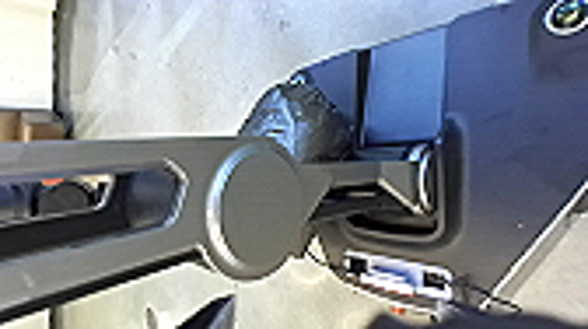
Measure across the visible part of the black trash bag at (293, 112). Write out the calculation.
Physical size: about 18.9 cm
Edges: (260, 99), (351, 136)
Size in pixels = sqrt((351 - 260)^2 + (136 - 99)^2) = 98 px
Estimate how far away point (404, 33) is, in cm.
86.9
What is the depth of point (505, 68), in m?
0.51
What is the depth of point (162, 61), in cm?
183.6
